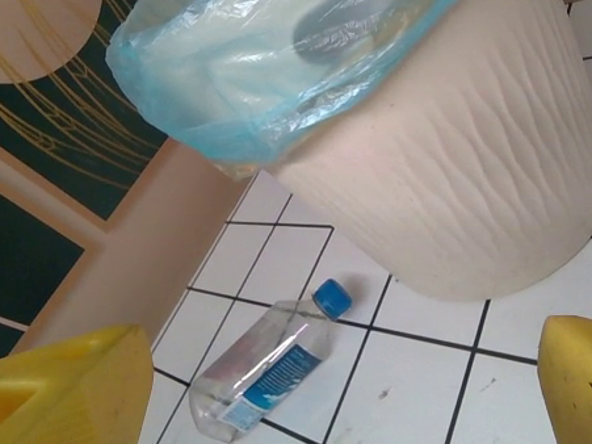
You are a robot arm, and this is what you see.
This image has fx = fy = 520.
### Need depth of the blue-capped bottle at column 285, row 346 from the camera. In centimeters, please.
42.9 centimeters

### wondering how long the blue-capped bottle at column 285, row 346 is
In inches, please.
6.5 inches

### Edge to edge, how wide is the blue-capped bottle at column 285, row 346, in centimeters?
6.2 centimeters

